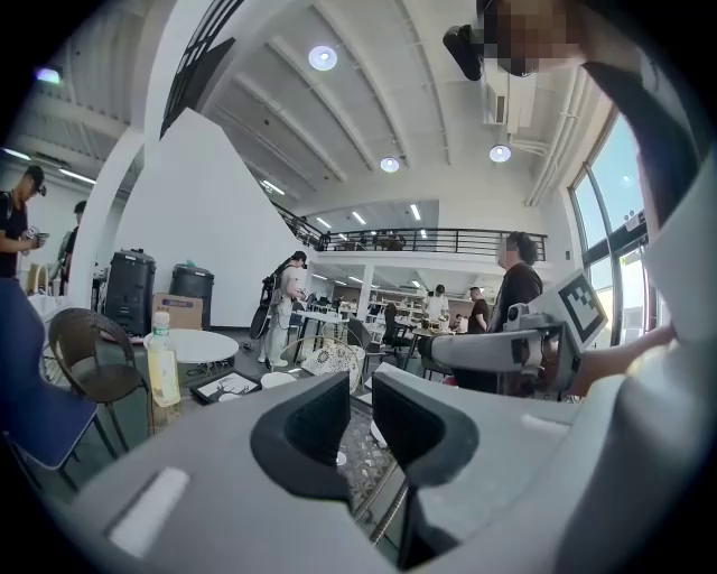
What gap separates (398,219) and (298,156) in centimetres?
478.8

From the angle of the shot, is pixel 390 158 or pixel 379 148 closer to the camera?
pixel 390 158

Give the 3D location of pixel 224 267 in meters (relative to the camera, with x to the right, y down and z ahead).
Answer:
(-2.525, -0.384, 2.651)

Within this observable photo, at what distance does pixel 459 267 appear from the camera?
4.17 m

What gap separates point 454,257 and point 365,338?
11.996ft

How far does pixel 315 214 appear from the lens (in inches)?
283.79

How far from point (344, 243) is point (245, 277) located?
410.0cm

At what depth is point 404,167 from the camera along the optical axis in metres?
5.27

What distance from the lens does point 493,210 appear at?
13.081ft

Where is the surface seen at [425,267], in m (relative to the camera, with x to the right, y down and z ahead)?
(1.857, -0.587, 4.625)

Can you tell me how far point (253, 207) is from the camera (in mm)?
2924

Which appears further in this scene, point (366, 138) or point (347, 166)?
point (347, 166)

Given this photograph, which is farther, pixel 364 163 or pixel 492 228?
pixel 364 163

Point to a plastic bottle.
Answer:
[163, 362]

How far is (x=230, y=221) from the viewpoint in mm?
2577

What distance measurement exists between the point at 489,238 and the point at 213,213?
21.178 feet

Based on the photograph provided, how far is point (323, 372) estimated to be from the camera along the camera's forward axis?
1.03 metres

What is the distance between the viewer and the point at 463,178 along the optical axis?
14.398 feet
